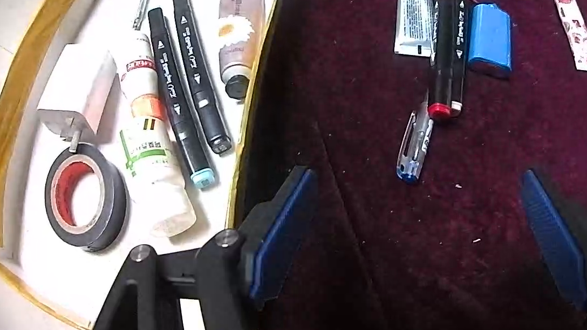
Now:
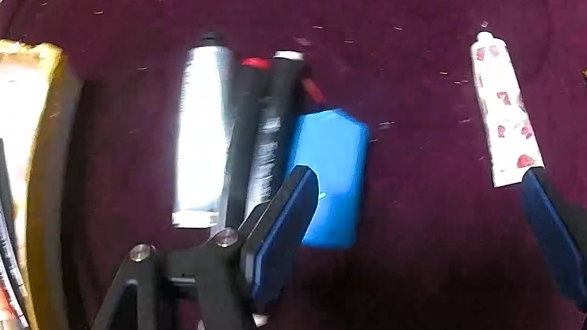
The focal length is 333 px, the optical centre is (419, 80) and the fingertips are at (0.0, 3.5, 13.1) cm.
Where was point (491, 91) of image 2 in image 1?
[569, 19]
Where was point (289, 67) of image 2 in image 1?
out of view
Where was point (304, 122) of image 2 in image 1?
[477, 8]
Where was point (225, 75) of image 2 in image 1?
out of view
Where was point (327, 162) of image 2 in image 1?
[493, 28]
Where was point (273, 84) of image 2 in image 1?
out of view
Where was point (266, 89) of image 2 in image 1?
out of view
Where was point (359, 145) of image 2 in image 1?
[508, 24]
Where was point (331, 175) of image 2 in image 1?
[497, 34]
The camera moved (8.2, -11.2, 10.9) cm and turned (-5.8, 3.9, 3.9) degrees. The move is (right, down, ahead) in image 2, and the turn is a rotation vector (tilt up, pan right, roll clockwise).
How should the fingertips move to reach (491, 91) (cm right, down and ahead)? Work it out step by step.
Match in image 1: (569, 19)
Lens distortion: too large to triangulate
Estimated depth ≈ 20.9 cm
Right of the camera = (x - centre x) · depth / focal length = (491 - 419) · 20.9 / 333 = 4.5 cm
Down from the camera = (y - centre y) · depth / focal length = (91 - 80) · 20.9 / 333 = 0.7 cm
From the fingertips = (right, down, depth) - fingertips = (4.5, 0.7, 20.9) - (0.0, 3.5, 13.1) = (4.5, -2.8, 7.8) cm
Would the fingertips close on that exact spot? no
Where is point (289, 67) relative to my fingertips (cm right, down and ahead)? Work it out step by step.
Match in image 1: out of view, so can't triangulate
Estimated depth ≈ 17.0 cm
Right of the camera ≈ -7.0 cm
Down from the camera ≈ -0.7 cm
From the fingertips = (right, down, depth) - fingertips = (-7.0, -0.7, 17.0) - (0.0, 3.5, 13.1) = (-7.0, -4.2, 3.9) cm
Would the fingertips close on that exact spot? no
